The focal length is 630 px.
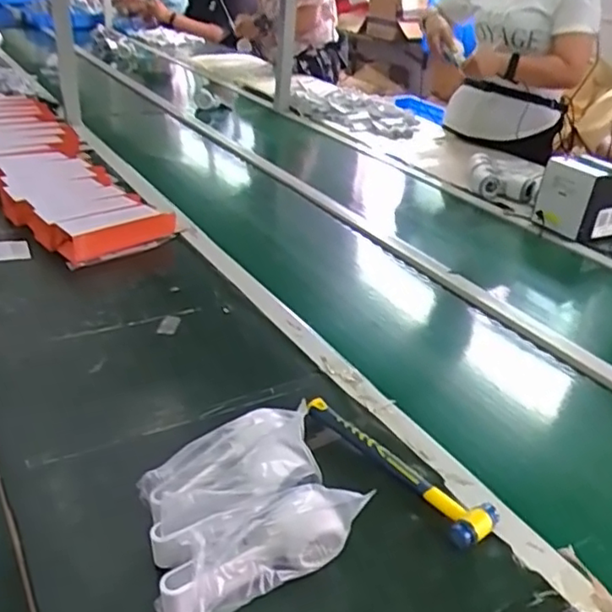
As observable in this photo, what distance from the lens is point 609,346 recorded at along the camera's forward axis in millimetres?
1814

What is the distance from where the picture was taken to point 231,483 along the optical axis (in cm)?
57.1

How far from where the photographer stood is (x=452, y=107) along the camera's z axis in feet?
6.502

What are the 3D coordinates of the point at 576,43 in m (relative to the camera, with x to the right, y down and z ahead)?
(0.736, -0.713, 1.705)

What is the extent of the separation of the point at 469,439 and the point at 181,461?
4.343 feet

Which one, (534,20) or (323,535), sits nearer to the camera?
(323,535)

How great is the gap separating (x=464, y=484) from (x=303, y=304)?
3.118 feet

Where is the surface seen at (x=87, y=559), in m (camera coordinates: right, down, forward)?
(-0.201, 0.233, 0.578)

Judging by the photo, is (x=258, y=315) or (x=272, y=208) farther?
(x=272, y=208)

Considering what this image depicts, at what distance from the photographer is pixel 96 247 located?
1.070 m

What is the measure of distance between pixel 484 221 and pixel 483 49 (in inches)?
25.11

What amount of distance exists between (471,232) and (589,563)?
109.1cm

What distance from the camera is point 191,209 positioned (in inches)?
62.74

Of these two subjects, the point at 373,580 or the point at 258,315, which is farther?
the point at 258,315

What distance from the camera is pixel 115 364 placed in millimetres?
850

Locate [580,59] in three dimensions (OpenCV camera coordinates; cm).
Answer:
(77.3, -69.4, 176.9)

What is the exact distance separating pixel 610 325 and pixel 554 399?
3.330 ft

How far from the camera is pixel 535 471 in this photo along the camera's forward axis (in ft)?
5.682

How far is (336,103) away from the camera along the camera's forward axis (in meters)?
2.106

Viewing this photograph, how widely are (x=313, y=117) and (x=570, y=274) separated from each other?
1.073m

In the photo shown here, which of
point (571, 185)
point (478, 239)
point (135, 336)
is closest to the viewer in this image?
point (135, 336)

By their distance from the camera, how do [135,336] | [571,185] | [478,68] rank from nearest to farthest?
[135,336] → [571,185] → [478,68]

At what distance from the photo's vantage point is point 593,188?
1235 millimetres
